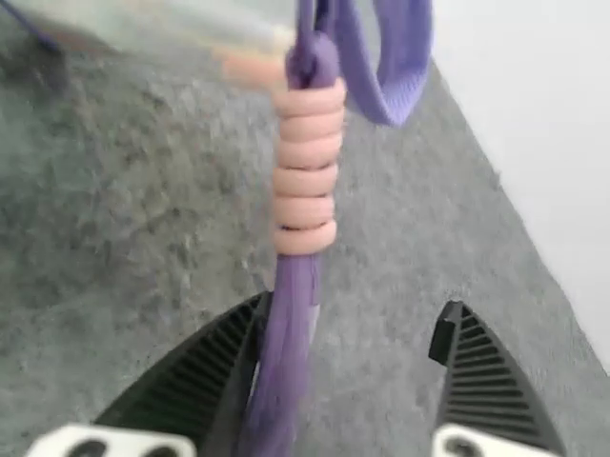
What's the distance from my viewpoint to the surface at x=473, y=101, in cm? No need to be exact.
47 centimeters
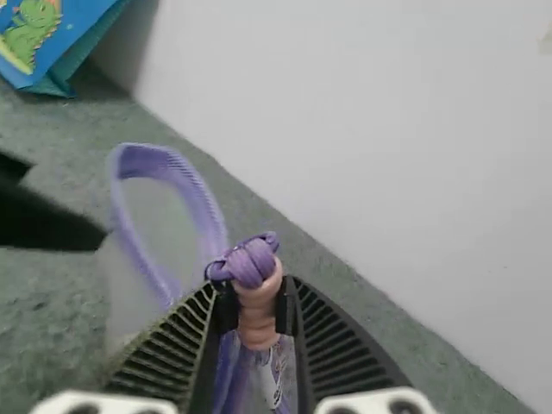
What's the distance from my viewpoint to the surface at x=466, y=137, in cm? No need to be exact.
42 centimeters
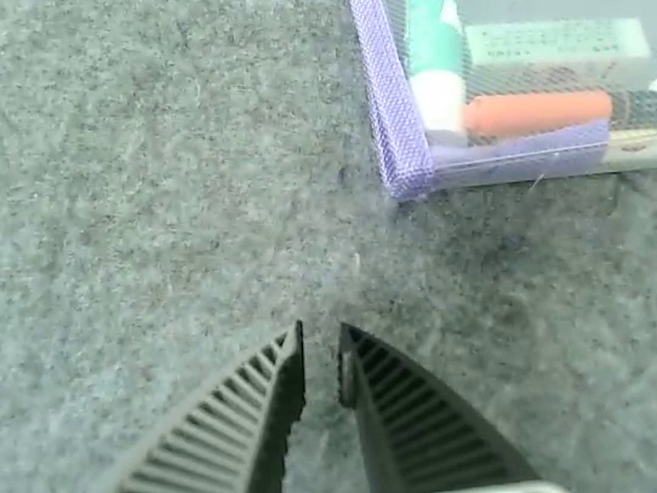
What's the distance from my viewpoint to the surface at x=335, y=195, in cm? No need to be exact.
18 centimeters
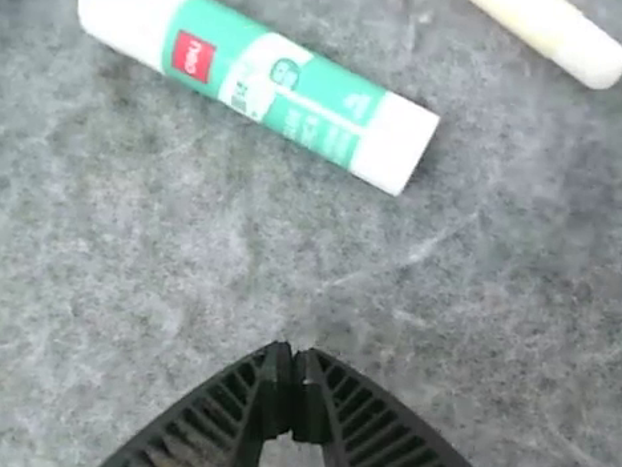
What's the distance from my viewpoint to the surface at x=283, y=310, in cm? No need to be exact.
14 centimeters
